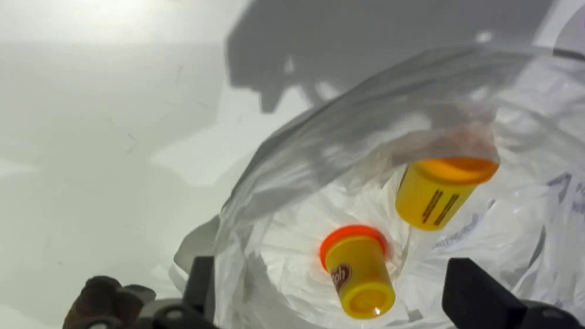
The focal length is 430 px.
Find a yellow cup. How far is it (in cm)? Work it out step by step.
Location: (354, 247)
Edge pixels: (349, 226), (364, 318)
Size in pixels = sqrt((364 - 349)^2 + (318 - 226)^2) = 93 px
Physical size: about 6.8 cm
Depth = focal length * physical size / size in pixels = 430 * 6.8 / 93 = 31.4 cm
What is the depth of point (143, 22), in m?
0.235
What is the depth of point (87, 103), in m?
0.261
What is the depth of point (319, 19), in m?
0.239
